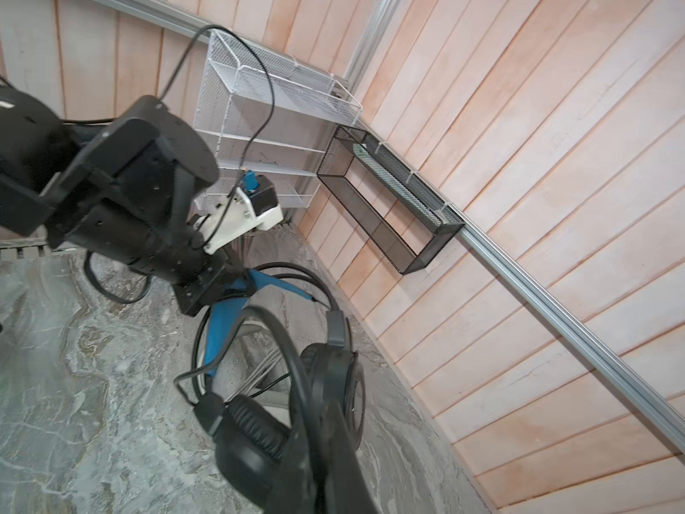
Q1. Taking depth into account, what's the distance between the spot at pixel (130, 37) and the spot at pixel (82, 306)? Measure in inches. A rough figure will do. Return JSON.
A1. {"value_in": 18}

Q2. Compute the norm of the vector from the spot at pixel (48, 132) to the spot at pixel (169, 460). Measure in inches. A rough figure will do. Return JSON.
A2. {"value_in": 17}

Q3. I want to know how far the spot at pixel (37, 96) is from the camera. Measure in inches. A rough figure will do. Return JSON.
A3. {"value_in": 17}

